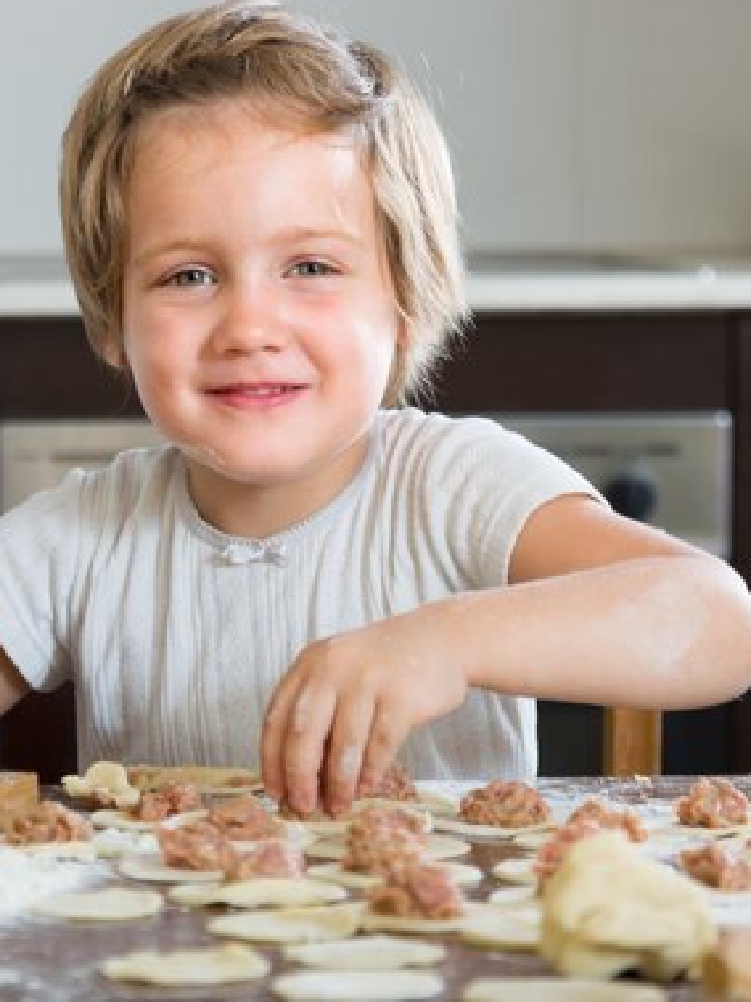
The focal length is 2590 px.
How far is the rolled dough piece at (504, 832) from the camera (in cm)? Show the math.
Endpoints: (436, 823), (555, 827)
True size ≈ 5.1 cm
Size in the image = √((555 - 436)² + (827 - 823)²) = 119 px
Depth = focal length · true size / size in the image = 2590 · 5.1 / 119 = 111.0 cm
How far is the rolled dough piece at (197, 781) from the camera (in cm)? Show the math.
Endpoints: (128, 777), (262, 783)
True size ≈ 6.4 cm
Size in the image = √((262 - 128)² + (783 - 777)²) = 134 px
Depth = focal length · true size / size in the image = 2590 · 6.4 / 134 = 123.7 cm
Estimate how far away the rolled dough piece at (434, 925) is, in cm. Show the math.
Endpoints: (362, 919), (489, 914)
True size ≈ 4.6 cm
Size in the image = √((489 - 362)² + (919 - 914)²) = 127 px
Depth = focal length · true size / size in the image = 2590 · 4.6 / 127 = 93.8 cm
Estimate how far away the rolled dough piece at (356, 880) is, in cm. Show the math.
Endpoints: (308, 874), (483, 875)
True size ≈ 6.9 cm
Size in the image = √((483 - 308)² + (875 - 874)²) = 175 px
Depth = focal length · true size / size in the image = 2590 · 6.9 / 175 = 102.1 cm
